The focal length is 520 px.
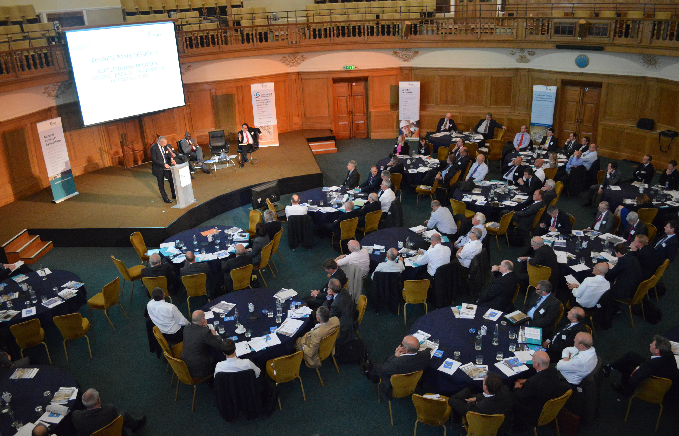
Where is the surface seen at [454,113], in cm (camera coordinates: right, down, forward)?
(401, -364, 1800)

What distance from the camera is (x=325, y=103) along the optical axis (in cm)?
1823

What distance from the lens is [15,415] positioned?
560cm

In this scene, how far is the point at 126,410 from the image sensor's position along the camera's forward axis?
21.9ft

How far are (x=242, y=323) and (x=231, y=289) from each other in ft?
5.58

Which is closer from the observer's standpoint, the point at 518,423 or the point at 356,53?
the point at 518,423

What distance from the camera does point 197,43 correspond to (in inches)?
623

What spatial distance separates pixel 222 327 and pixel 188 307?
7.10 feet

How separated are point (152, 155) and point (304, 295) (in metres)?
5.50

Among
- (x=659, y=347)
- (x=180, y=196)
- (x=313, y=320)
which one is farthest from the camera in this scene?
(x=180, y=196)

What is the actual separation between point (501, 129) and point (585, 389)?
11410mm

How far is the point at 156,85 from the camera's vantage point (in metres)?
14.2

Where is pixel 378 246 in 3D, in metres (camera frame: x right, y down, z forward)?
(0.67, 0.48, 8.78)

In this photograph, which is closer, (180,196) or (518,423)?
(518,423)

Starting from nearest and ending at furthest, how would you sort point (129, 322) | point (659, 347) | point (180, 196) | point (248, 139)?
point (659, 347)
point (129, 322)
point (180, 196)
point (248, 139)

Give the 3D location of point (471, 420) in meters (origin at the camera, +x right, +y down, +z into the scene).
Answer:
(1.34, 2.06, 5.23)

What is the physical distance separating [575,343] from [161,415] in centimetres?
509

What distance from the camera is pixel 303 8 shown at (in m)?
19.0

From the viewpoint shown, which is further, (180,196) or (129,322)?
(180,196)

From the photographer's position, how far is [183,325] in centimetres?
720

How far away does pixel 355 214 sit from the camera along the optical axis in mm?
10445

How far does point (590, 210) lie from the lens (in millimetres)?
11789

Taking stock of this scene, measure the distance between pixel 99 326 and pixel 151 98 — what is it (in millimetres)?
7792
